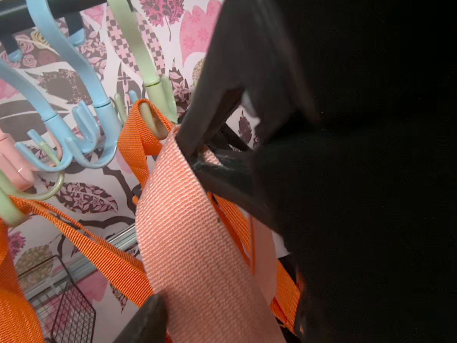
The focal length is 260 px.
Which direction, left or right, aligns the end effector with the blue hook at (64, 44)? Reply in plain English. The lateral correction needed for the blue hook at (64, 44) is to the left.
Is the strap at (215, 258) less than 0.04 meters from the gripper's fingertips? Yes.
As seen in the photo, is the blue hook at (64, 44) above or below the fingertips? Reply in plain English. The blue hook at (64, 44) appears above the fingertips in the photo.
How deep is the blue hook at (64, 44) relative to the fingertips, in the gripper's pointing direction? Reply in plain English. Along the gripper's pointing direction, the blue hook at (64, 44) lies ahead of the fingertips by 0.134 meters.
